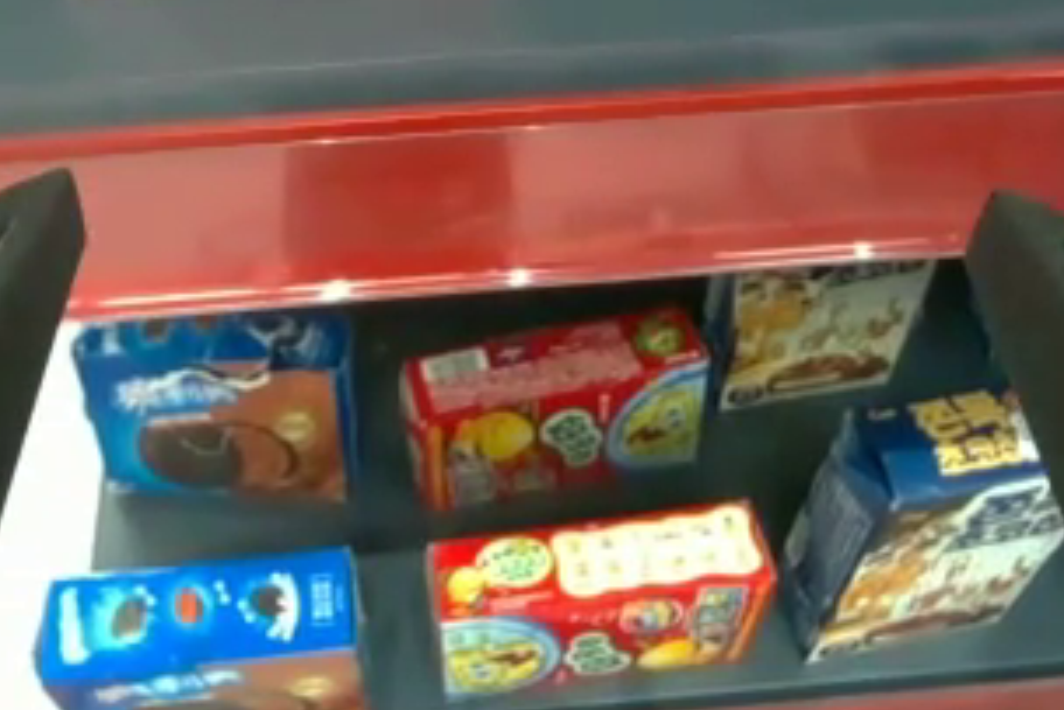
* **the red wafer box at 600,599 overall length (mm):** 122
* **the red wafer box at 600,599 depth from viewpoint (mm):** 406
